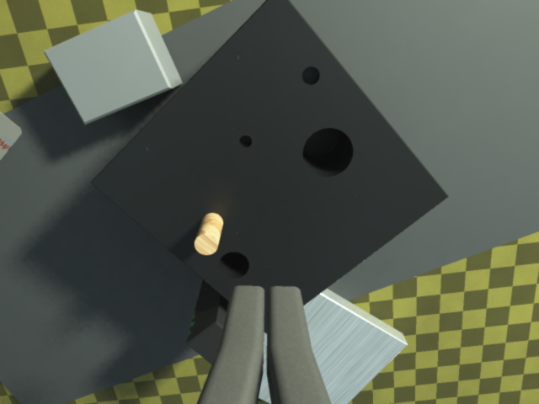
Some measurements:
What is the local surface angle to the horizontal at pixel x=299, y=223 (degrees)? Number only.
0
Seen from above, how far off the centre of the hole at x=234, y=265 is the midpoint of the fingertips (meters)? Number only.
0.03
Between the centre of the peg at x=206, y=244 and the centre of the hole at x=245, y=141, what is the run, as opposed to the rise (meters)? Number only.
0.04
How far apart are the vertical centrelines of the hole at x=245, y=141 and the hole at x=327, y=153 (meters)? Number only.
0.04
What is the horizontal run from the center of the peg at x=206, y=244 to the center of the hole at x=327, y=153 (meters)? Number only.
0.06
